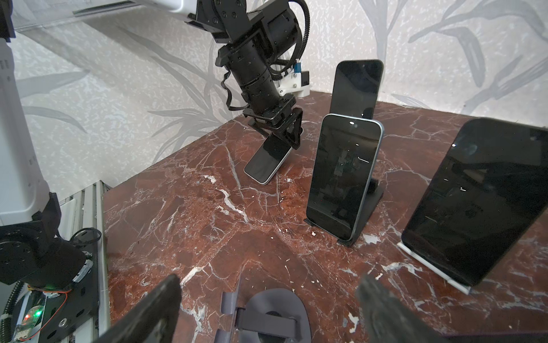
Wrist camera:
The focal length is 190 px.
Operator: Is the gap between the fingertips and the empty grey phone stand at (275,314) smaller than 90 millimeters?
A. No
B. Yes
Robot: A
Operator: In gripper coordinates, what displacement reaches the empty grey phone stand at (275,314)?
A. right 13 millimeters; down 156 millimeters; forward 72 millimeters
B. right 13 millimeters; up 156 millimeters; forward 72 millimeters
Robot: A
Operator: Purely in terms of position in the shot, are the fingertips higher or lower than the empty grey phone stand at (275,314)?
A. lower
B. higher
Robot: B
